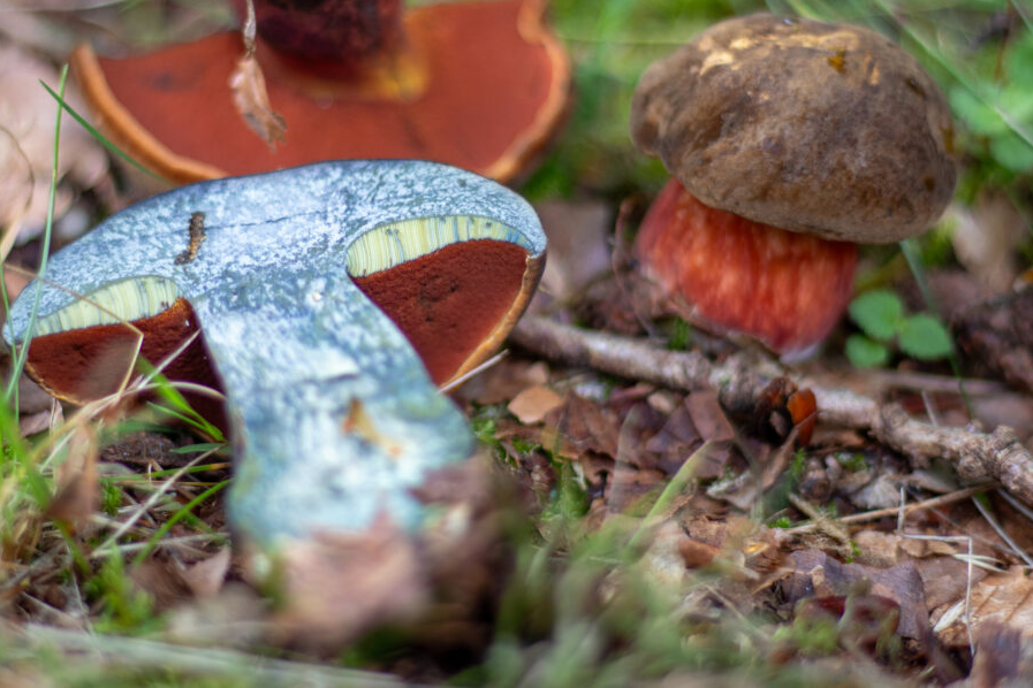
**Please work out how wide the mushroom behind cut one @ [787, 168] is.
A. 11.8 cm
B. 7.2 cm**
B.

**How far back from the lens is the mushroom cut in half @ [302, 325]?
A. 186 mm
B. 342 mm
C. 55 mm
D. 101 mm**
A.

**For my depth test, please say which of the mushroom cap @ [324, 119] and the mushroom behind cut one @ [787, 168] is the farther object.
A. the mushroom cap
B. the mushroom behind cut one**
A.

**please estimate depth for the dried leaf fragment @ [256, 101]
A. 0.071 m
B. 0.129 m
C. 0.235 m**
C.

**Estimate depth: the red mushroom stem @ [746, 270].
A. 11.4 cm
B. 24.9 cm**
B.

